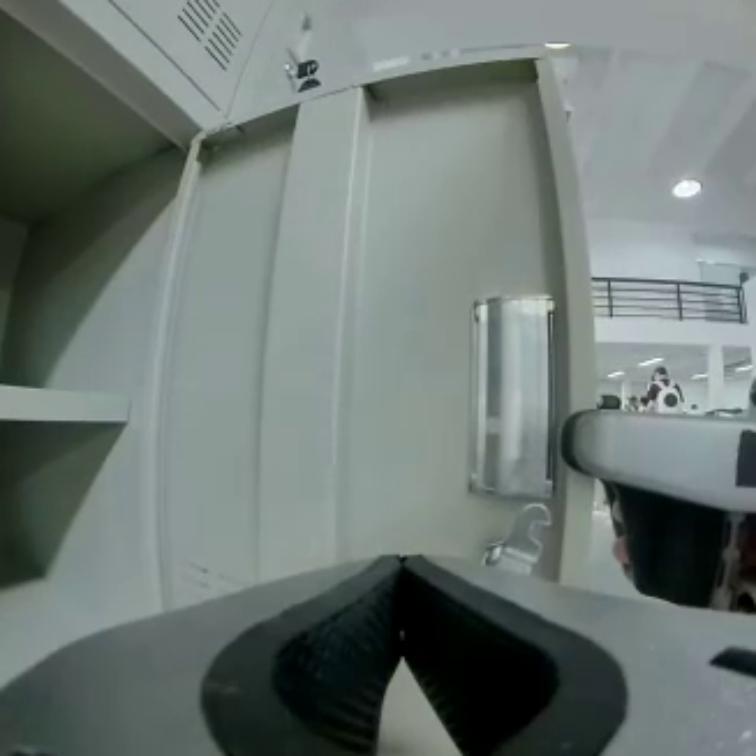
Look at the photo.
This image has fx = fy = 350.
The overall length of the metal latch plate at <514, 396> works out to 8.7 cm.
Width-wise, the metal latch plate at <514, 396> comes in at 3.3 cm.
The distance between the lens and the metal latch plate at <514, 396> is 14.4 cm.
